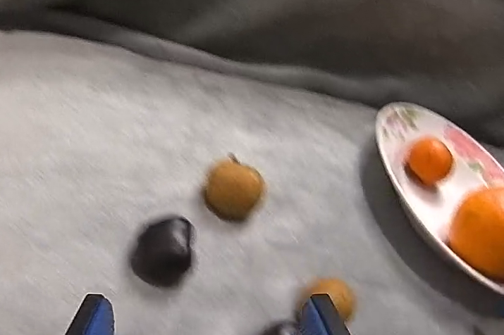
- grip width for the brown fruit @ (234, 189): 2.7 centimeters
- the plate/the orange @ (500, 227) closer to camera: the orange
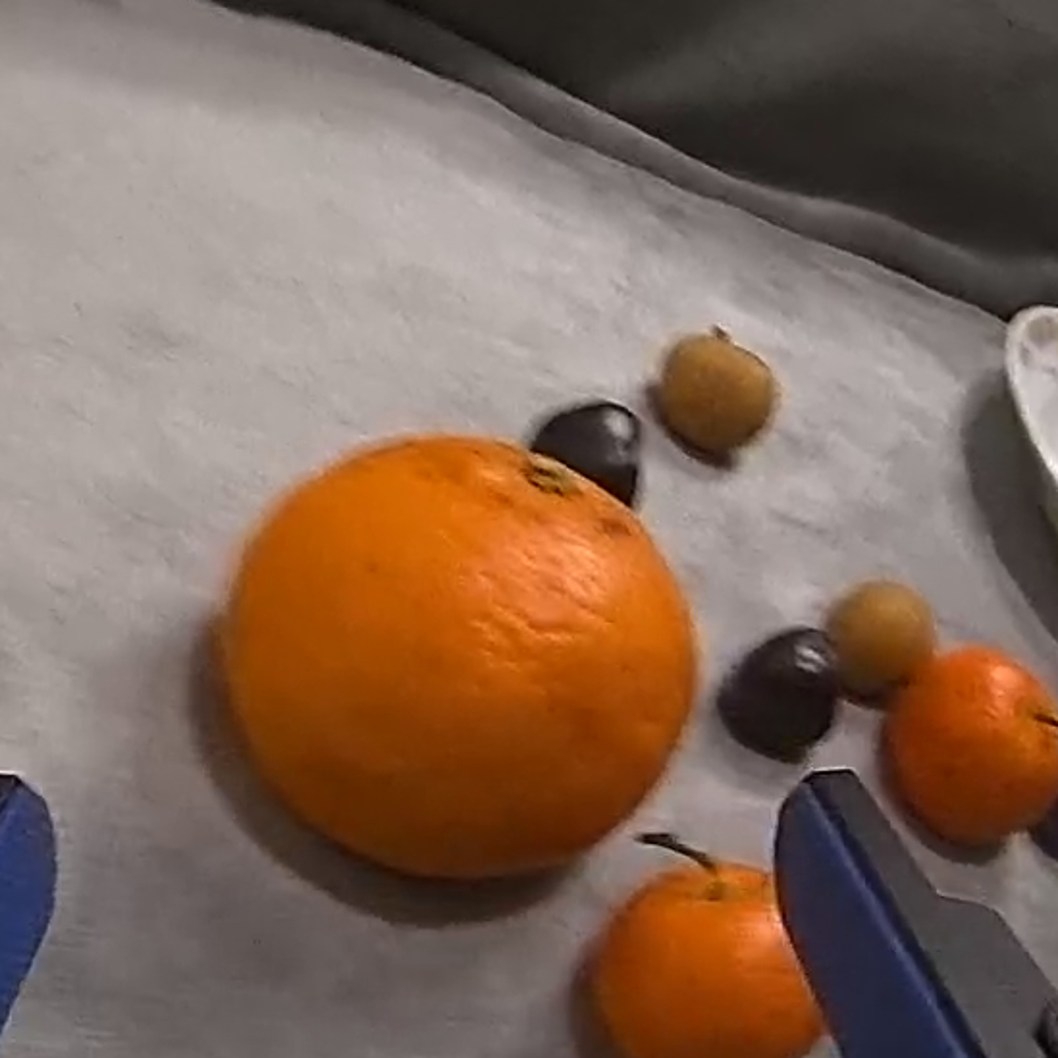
- grip width for the orange @ (459, 652): 6.7 centimeters
- the brown fruit @ (715, 399)/the orange @ (459, 652) closer to camera: the orange
